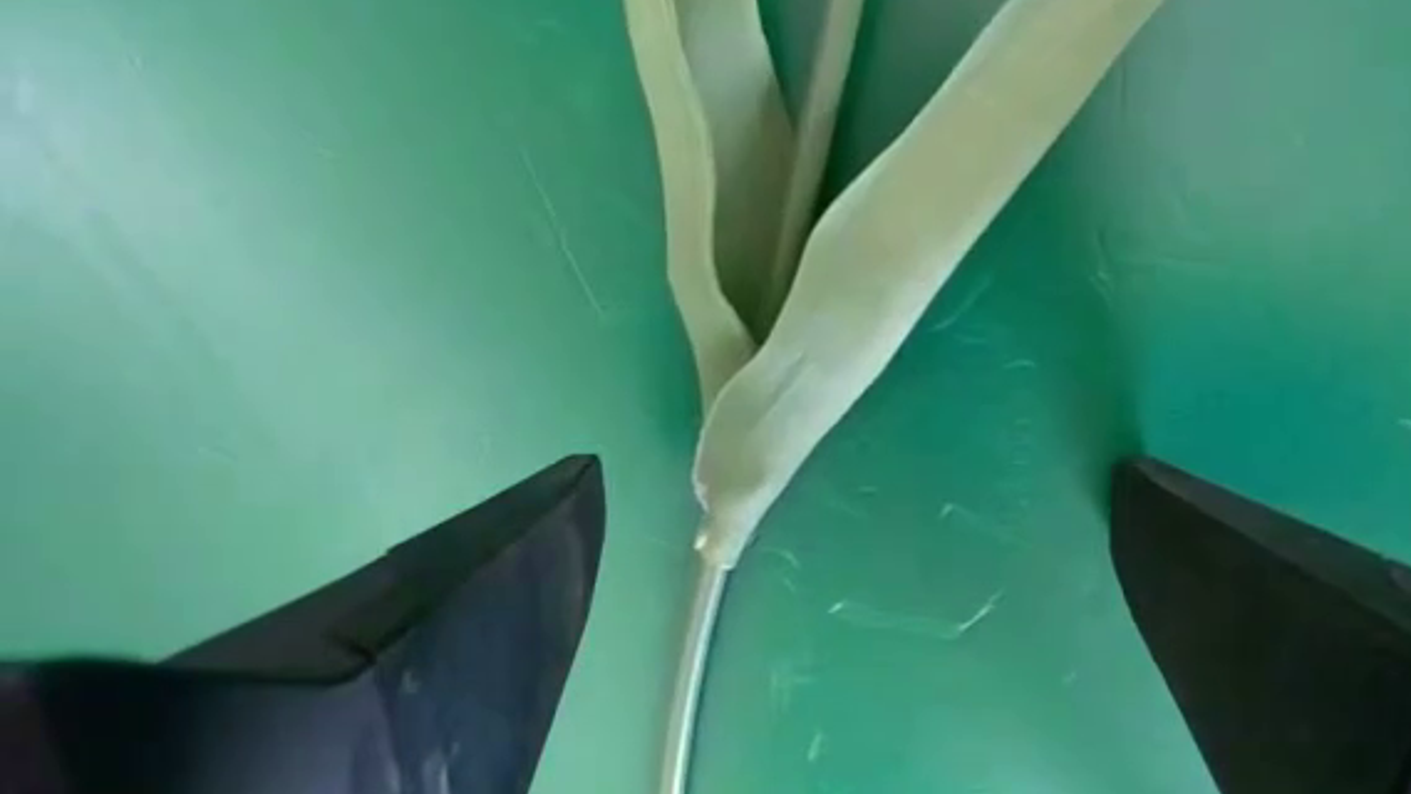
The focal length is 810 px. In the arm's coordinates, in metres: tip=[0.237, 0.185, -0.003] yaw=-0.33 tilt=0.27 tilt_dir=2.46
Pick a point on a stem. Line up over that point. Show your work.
Stem: at (688, 683)
Spot straight below the gripper: (864, 485)
Offset right in the image ≈ -0.027 m
Offset up in the image ≈ -0.037 m
Image right, in the arm's axes = (cos(yaw), sin(yaw)) = (cos(-0.33), sin(-0.33)) = (0.946, -0.324)
Image up, in the arm's axes = (-sin(yaw), cos(yaw)) = (0.324, 0.946)
Move = offset right × image right + offset up × image up = -0.027 × (0.946, -0.324) + (-0.037) × (0.324, 0.946) = (-0.038, -0.026) m
Target = tip + move = (0.237, 0.185) + (-0.038, -0.026) = (0.199, 0.159) m
Length of the move = √((-0.038)² + (-0.026)²) = 0.046 m
Lined up to begin with (within 0.02 m)? 0.046 ≥ 0.02, so no
